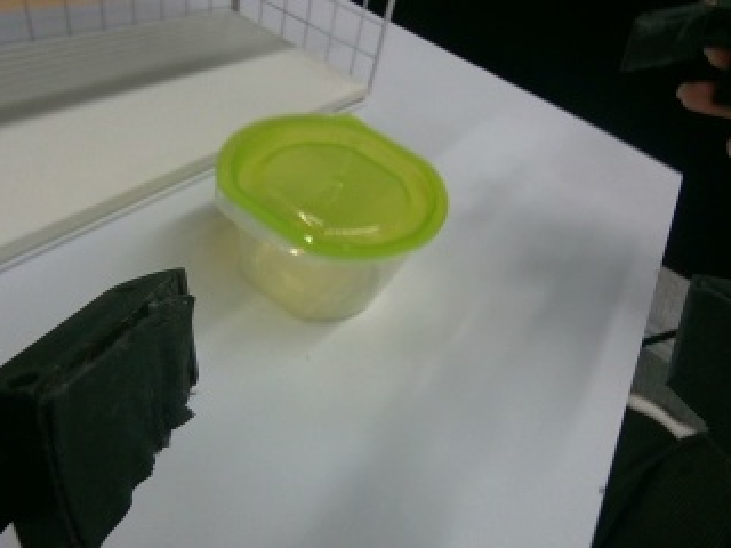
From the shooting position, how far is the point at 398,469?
201mm

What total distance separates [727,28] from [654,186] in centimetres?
25.2

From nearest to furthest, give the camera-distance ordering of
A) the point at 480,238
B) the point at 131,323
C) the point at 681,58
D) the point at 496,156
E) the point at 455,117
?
the point at 131,323 < the point at 681,58 < the point at 480,238 < the point at 496,156 < the point at 455,117

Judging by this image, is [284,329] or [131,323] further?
[284,329]

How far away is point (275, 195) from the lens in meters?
0.212

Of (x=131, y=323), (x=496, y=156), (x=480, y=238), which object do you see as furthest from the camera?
(x=496, y=156)

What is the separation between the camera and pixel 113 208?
0.254 m

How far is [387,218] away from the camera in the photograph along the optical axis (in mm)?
222

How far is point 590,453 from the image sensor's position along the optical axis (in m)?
0.229

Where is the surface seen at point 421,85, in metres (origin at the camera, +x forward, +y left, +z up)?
(0.477, -0.055, 0.183)

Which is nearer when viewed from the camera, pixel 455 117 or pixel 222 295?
pixel 222 295

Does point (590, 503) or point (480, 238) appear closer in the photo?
point (590, 503)

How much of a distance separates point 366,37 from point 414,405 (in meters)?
0.425

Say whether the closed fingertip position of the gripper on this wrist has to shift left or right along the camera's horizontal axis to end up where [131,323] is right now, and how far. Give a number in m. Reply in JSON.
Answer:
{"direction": "left", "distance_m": 0.048}

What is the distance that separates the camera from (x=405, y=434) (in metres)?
0.213

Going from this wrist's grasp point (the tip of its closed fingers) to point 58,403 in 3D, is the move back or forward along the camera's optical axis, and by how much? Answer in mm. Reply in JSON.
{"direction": "back", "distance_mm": 57}

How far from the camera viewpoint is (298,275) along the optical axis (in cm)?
22.6

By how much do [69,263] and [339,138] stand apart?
5.54 inches

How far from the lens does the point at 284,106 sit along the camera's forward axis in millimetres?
353

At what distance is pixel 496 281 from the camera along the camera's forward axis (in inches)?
11.78

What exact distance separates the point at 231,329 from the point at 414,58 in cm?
40.6

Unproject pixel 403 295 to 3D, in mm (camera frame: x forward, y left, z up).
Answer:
(272, -21, -12)

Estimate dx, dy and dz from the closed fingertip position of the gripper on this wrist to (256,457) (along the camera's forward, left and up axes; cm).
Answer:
(7.8, 5.6, -6.4)

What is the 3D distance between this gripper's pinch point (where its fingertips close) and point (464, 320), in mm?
164

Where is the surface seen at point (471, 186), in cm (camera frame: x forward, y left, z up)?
(37.0, -8.1, 6.6)

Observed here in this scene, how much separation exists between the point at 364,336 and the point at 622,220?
0.267 m

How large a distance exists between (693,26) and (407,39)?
0.381 m
